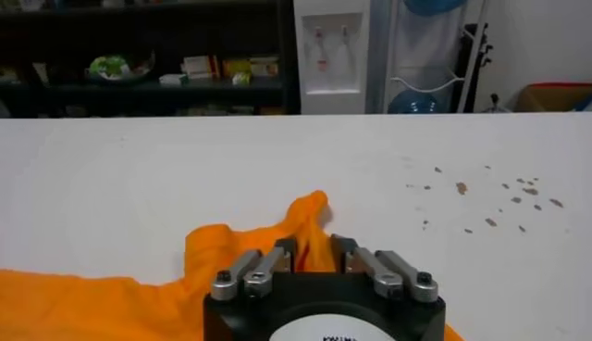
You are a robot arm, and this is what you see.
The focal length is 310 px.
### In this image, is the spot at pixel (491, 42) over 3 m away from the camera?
No

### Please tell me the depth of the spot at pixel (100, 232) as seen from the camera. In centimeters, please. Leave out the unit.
26.1

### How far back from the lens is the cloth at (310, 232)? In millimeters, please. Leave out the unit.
247

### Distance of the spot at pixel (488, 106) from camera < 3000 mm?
Yes

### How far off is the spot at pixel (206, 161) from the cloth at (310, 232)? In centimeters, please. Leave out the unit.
15.8

